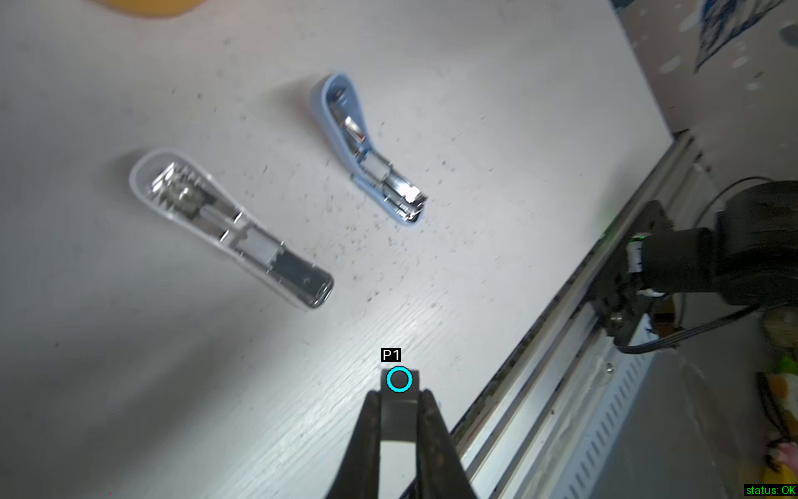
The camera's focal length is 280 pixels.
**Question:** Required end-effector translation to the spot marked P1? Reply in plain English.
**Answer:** Measured from the fingertips in the gripper frame, the spot marked P1 lies 2 mm to the right, 10 mm up and 1 mm forward.

